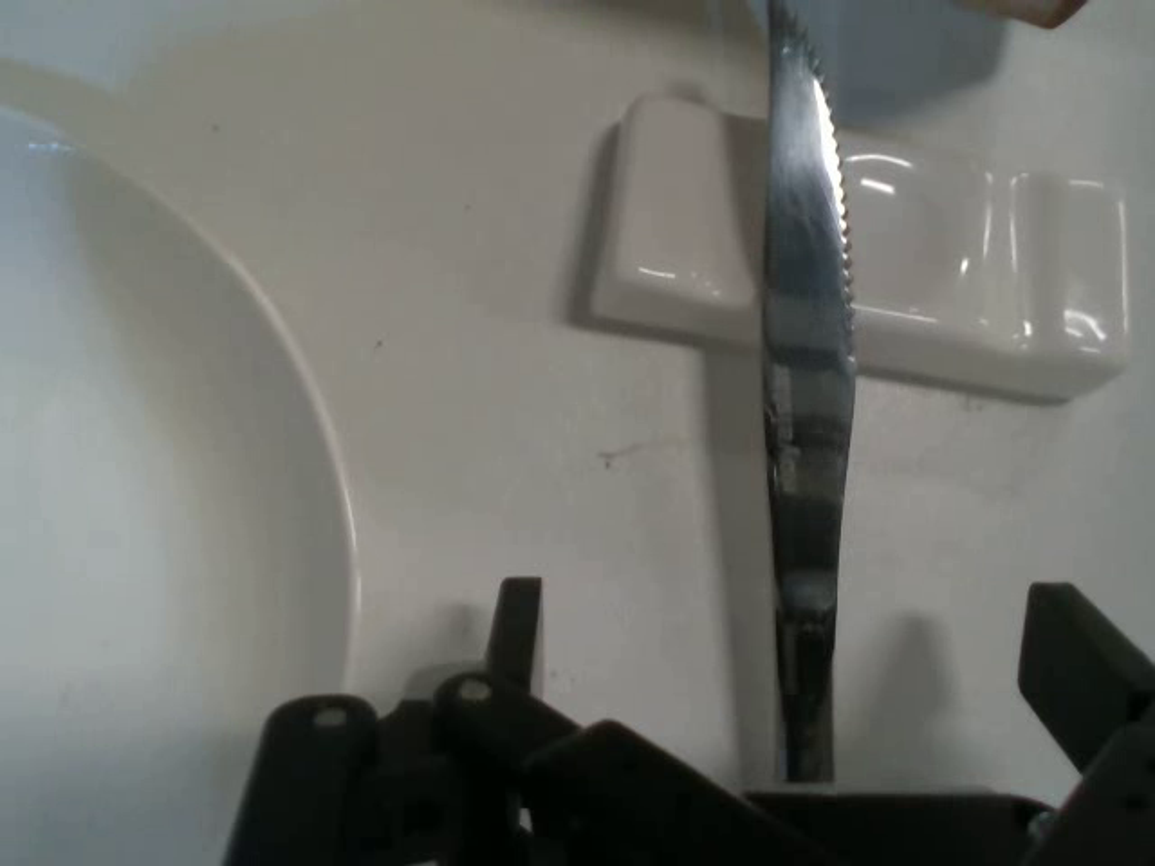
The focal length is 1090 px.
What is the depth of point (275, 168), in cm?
22.1
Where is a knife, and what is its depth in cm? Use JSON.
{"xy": [807, 347], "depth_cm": 20.3}
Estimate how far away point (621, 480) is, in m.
0.22
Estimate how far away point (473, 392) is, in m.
0.22
